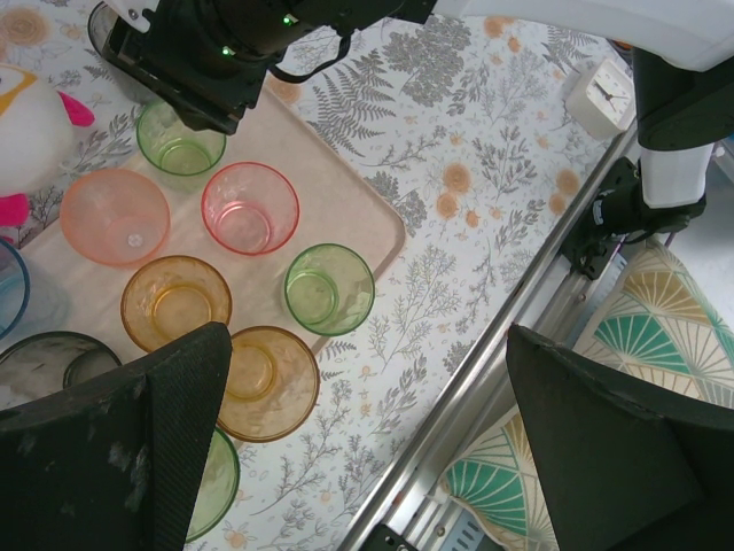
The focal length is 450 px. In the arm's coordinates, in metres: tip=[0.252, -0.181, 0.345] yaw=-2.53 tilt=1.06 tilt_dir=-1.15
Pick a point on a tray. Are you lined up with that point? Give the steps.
Tray: at (342, 211)
Spot straight below the gripper: (281, 343)
Offset right in the picture ≈ 0.078 m
Offset up in the picture ≈ 0.150 m
Picture right, in the arm's axes = (cos(yaw), sin(yaw)) = (cos(-2.53), sin(-2.53)) = (-0.819, -0.574)
Picture up, in the arm's axes = (-sin(yaw), cos(yaw)) = (0.574, -0.819)
Move = offset right × picture right + offset up × picture up = 0.078 × (-0.819, -0.574) + 0.150 × (0.574, -0.819) = (0.022, -0.168) m
Goal = tip + move = (0.252, -0.181) + (0.022, -0.168) = (0.274, -0.349) m
Distance to move = √(0.022² + (-0.168)²) = 0.169 m
Lined up (within 0.02 m)? 0.169 ≥ 0.02, so no
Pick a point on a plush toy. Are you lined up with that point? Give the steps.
Plush toy: at (39, 115)
Spot straight below the gripper: (281, 343)
Offset right in the picture ≈ -0.198 m
Offset up in the picture ≈ 0.184 m
Picture right, in the arm's axes = (cos(yaw), sin(yaw)) = (cos(-2.53), sin(-2.53)) = (-0.819, -0.574)
Picture up, in the arm's axes = (-sin(yaw), cos(yaw)) = (0.574, -0.819)
Move = offset right × picture right + offset up × picture up = -0.198 × (-0.819, -0.574) + 0.184 × (0.574, -0.819) = (0.268, -0.037) m
Goal = tip + move = (0.252, -0.181) + (0.268, -0.037) = (0.520, -0.218) m
Distance to move = √(0.268² + (-0.037)²) = 0.271 m
Lined up (within 0.02 m)? 0.271 ≥ 0.02, so no
